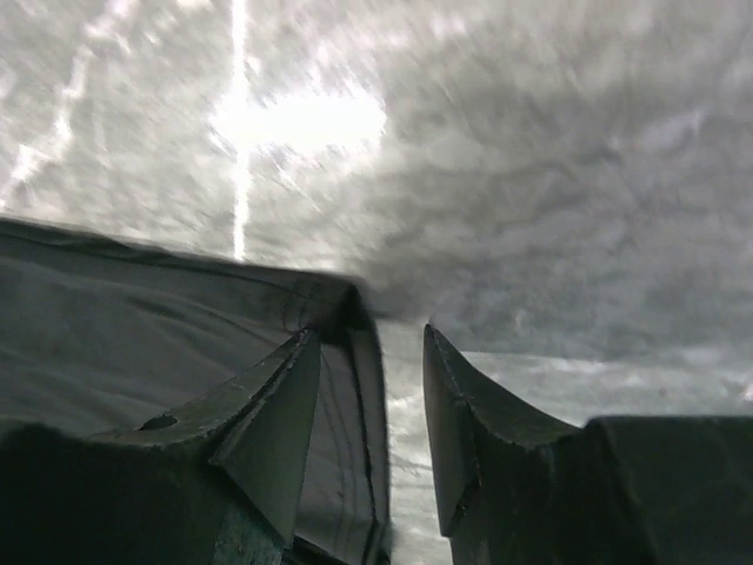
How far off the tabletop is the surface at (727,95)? Its height is 0.0 cm.
